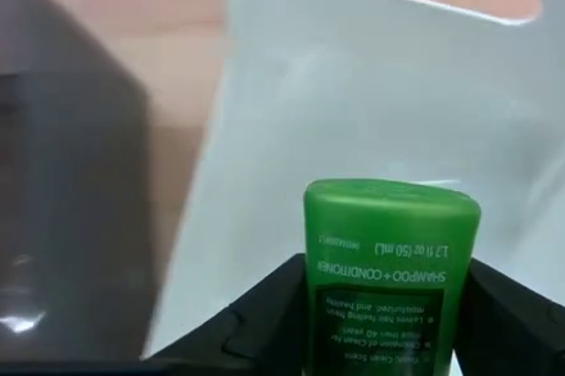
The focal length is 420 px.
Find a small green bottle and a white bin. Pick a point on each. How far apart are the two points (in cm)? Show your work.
Small green bottle: pixel (384, 295), depth ≈ 7.9 cm
White bin: pixel (451, 91), depth ≈ 18.6 cm
Difference in the image plane ≈ 7.9 cm
Depth difference = 18.6 − 7.9 = 10.7 cm
Straight-line distance = √(difference in the image plane² + depth difference²) = √(7.9² + 10.7²) = 13.3 cm
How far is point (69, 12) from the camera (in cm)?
20.2
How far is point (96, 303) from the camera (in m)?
0.20
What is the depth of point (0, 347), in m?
0.20
